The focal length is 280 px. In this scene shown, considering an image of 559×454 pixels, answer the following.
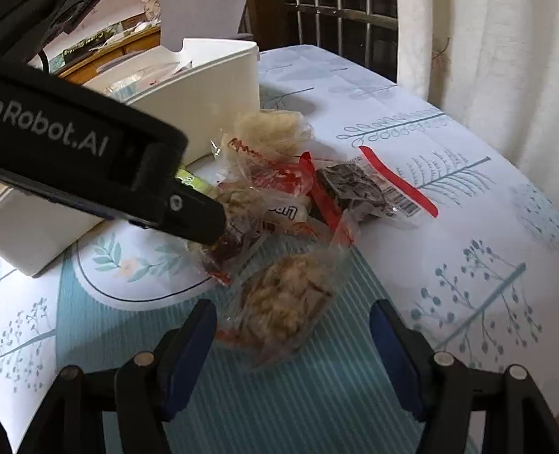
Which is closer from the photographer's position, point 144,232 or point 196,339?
point 196,339

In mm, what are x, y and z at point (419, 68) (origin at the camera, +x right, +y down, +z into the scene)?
(180, -208, 285)

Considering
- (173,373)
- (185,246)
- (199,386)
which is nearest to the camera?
(173,373)

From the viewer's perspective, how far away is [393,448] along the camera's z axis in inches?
3.63

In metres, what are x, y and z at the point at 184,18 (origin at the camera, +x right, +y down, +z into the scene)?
(-0.363, -0.772, 0.770)

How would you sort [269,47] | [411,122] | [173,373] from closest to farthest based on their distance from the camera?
[173,373]
[411,122]
[269,47]

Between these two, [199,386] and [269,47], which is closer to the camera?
[199,386]

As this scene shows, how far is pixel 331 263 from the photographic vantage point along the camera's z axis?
144 mm

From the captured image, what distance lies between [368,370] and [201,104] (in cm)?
22.6

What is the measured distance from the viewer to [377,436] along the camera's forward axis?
0.098 m

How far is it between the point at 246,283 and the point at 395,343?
81mm

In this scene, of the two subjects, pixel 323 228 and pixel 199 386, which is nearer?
pixel 199 386

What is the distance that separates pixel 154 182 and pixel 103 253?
0.611ft

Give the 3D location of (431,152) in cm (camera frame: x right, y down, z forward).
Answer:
(14.0, -7.0, 22.4)

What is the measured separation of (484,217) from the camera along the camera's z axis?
170 mm

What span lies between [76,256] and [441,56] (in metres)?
0.498

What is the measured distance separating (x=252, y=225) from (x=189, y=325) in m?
0.076

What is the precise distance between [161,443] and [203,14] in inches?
42.32

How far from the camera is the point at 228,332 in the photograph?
0.417 ft

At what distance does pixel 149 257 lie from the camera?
18.5 centimetres

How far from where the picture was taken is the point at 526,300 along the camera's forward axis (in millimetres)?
123

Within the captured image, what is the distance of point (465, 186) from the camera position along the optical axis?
0.192 m

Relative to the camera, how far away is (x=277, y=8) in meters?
0.782
